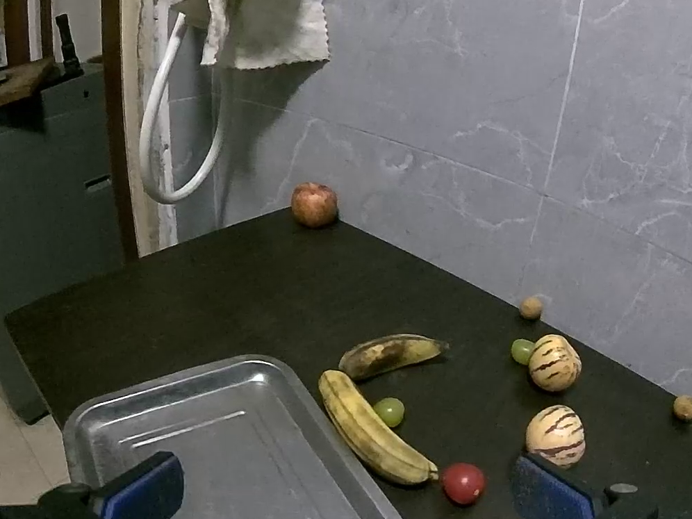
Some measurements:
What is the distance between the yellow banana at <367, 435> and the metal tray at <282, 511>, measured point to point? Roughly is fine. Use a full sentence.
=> The distance of the yellow banana at <367, 435> from the metal tray at <282, 511> is about 84 millimetres.
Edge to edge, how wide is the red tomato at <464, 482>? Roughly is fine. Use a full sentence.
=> The red tomato at <464, 482> has a width of 31 millimetres.
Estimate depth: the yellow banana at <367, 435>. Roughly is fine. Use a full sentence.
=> The yellow banana at <367, 435> is at a depth of 375 millimetres.
